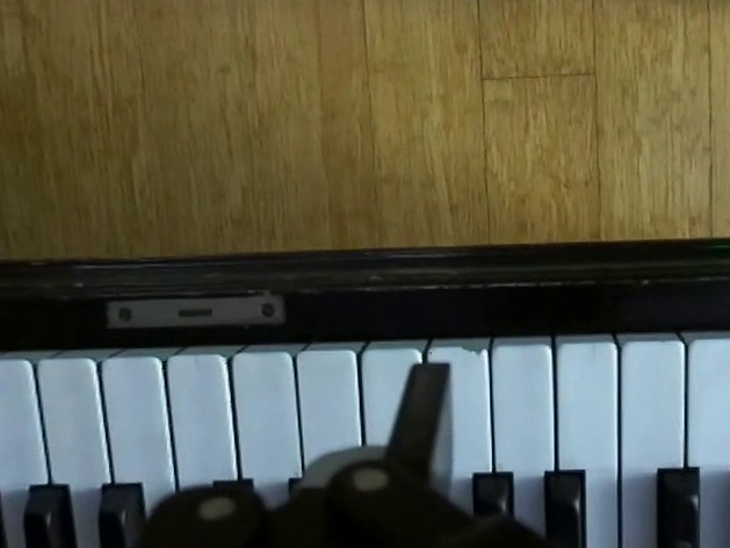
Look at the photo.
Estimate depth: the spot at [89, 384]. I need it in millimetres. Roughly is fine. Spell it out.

three hundred thirty-two millimetres

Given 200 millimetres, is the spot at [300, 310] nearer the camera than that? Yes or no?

no

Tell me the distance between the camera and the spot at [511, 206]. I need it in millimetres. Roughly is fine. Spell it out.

one thousand twenty-one millimetres

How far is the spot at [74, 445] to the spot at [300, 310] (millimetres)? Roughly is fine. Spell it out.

ninety-five millimetres

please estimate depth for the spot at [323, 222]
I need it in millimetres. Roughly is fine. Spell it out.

one thousand sixty-one millimetres

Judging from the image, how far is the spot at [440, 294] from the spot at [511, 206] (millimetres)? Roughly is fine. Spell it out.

seven hundred eighteen millimetres

